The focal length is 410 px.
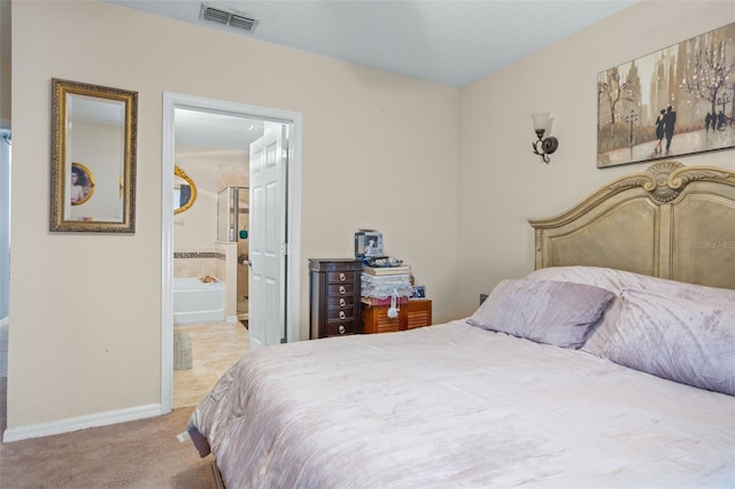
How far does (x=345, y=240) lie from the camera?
3309 millimetres

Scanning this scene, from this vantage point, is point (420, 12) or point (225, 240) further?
point (225, 240)

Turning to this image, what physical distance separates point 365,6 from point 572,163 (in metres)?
1.69

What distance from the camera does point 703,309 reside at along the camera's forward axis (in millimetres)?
1573

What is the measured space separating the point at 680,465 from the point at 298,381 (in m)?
1.07

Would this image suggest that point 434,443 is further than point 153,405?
No

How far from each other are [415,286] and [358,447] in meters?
2.65

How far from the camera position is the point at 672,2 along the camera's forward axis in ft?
7.31

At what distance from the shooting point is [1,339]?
4.42m

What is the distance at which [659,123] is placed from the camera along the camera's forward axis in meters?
2.26

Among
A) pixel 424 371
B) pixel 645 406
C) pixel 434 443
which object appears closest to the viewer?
pixel 434 443

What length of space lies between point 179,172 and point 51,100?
11.5 feet

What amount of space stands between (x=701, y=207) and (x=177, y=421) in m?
3.15

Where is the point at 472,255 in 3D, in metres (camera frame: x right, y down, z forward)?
(0.93, 0.10, 3.62)

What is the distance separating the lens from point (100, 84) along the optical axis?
2469 mm

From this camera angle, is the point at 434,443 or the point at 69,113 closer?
the point at 434,443

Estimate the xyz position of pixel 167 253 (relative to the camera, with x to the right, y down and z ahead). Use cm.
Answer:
(-131, 6, 267)

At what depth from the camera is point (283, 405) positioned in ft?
4.12

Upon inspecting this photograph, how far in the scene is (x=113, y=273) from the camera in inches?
99.5

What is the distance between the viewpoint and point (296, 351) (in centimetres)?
178

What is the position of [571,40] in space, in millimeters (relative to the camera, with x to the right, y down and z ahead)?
(1387, -1387, 2775)

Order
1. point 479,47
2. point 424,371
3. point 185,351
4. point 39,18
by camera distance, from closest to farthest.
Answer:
point 424,371, point 39,18, point 479,47, point 185,351

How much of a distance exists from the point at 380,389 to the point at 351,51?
261 cm
